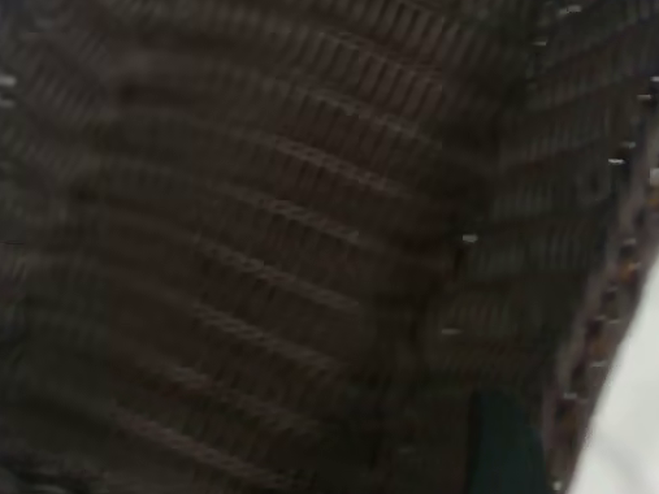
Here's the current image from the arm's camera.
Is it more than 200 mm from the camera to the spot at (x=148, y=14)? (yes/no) Yes
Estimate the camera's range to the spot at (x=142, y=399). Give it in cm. 27.5 cm
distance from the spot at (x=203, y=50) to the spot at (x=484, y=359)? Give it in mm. 154 mm
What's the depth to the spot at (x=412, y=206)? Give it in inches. 11.5 in
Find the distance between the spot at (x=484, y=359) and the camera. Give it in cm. 24.8 cm
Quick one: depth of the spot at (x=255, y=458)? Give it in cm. 27.3 cm
